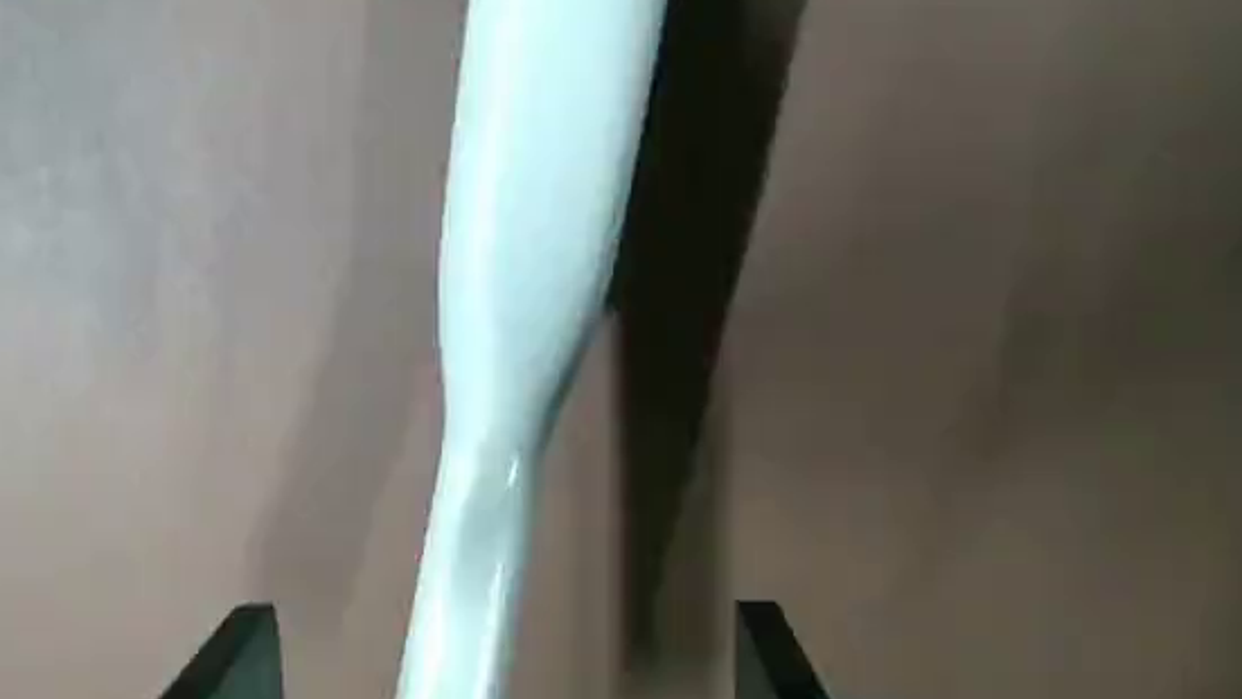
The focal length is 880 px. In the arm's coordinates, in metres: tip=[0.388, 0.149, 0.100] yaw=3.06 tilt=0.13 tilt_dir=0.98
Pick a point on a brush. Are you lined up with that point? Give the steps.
Brush: pixel (564, 107)
Where the gripper would land: (530, 540)
Error right in the image ≈ 0.008 m
Error up in the image ≈ 0.089 m
Image right, in the arm's axes = (cos(yaw), sin(yaw)) = (cos(3.06), sin(3.06)) = (-0.997, 0.082)
Image up, in the arm's axes = (-sin(yaw), cos(yaw)) = (-0.082, -0.997)
Move = error right × image right + error up × image up = 0.008 × (-0.997, 0.082) + 0.089 × (-0.082, -0.997) = (-0.015, -0.088) m
New position = tip + move = (0.388, 0.149) + (-0.015, -0.088) = (0.373, 0.061) m
Length of the move = √((-0.015)² + (-0.088)²) = 0.089 m
Lined up (within 0.02 m)? 0.089 ≥ 0.02, so no
